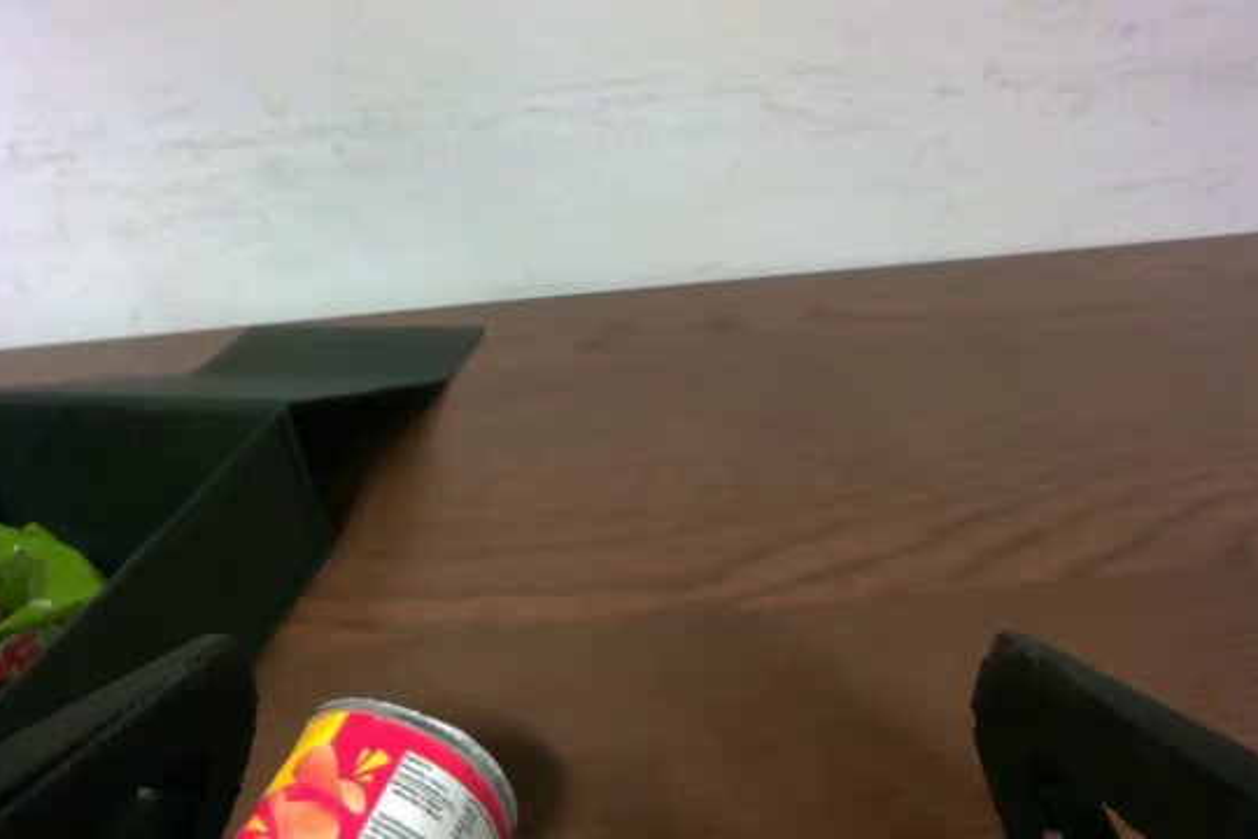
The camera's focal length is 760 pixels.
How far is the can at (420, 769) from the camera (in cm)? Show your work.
Actual size ≈ 5.8 cm
Edge pixels: (280, 769), (502, 769)
Size in the image = 502 - 280 = 222 px
Depth = focal length × actual size / size in the image = 760 × 5.8 / 222 = 19.9 cm
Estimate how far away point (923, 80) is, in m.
0.548
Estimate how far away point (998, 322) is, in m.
0.511
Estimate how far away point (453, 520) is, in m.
0.382
